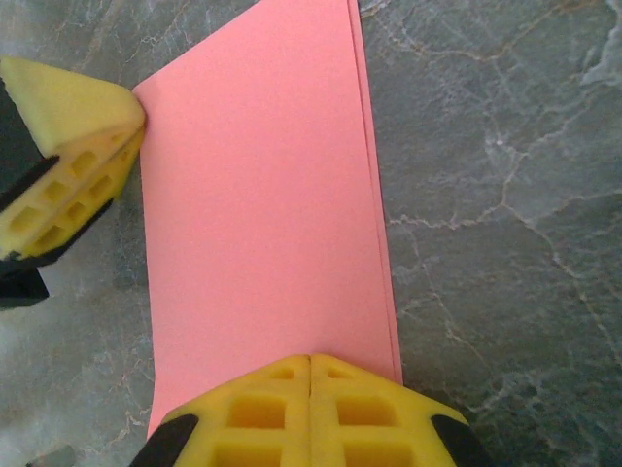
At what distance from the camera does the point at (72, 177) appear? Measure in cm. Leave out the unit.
10
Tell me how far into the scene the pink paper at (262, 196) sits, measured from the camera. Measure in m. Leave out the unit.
0.09
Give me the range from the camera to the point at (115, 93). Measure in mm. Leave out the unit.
113
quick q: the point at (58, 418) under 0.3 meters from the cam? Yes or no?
yes
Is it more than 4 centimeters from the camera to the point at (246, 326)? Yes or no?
yes
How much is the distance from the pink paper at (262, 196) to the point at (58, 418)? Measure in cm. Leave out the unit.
15
